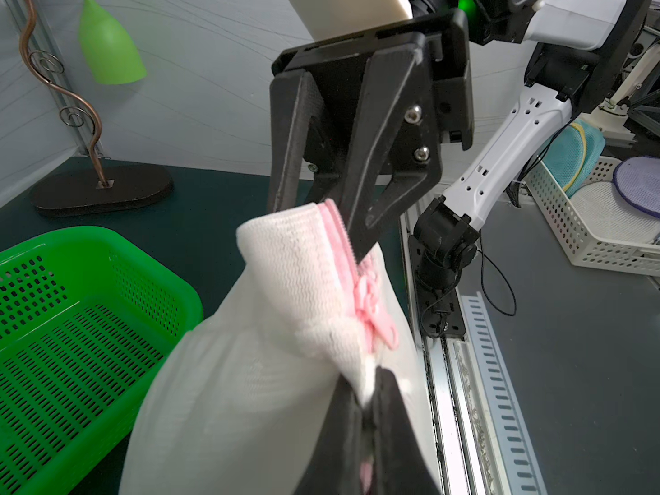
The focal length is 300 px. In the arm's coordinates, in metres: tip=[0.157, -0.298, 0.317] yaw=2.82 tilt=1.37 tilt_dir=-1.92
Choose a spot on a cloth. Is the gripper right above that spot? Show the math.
Cloth: at (308, 321)
Going straight down, the gripper lands at: (368, 387)
Error right in the image ≈ -0.020 m
Error up in the image ≈ 0.010 m
Image right, in the arm's axes = (cos(yaw), sin(yaw)) = (cos(2.82), sin(2.82)) = (-0.949, 0.316)
Image up, in the arm's axes = (-sin(yaw), cos(yaw)) = (-0.316, -0.949)
Move = error right × image right + error up × image up = -0.020 × (-0.949, 0.316) + 0.010 × (-0.316, -0.949) = (0.016, -0.016) m
Target = tip + move = (0.157, -0.298) + (0.016, -0.016) = (0.173, -0.314) m
Distance to move = √(0.016² + (-0.016)²) = 0.023 m
Lined up (within 0.02 m)? 0.023 ≥ 0.02, so no
